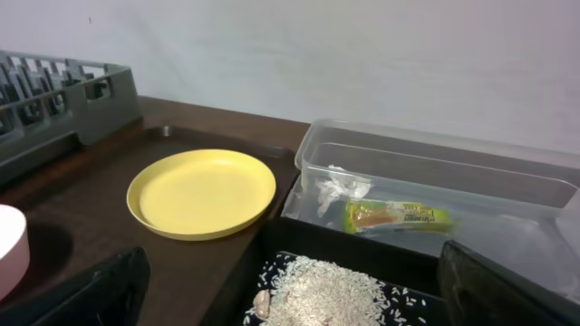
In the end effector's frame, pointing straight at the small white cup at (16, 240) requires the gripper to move down.
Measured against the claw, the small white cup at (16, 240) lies left.
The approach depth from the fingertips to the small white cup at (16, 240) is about 13.2 cm.
